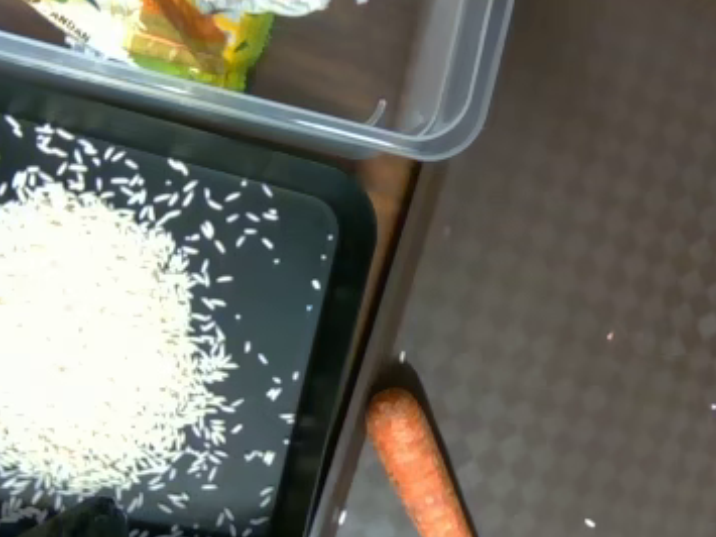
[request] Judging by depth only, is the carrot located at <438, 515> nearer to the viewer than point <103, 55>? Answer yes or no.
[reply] No.
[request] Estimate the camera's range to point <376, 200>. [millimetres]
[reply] 304 mm.
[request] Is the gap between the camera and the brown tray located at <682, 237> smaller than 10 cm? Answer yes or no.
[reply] No.
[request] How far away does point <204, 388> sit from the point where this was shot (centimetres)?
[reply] 29.4 cm.
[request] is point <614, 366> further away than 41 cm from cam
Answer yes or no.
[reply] No.
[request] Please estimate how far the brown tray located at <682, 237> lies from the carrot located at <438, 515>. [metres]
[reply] 0.188 m.
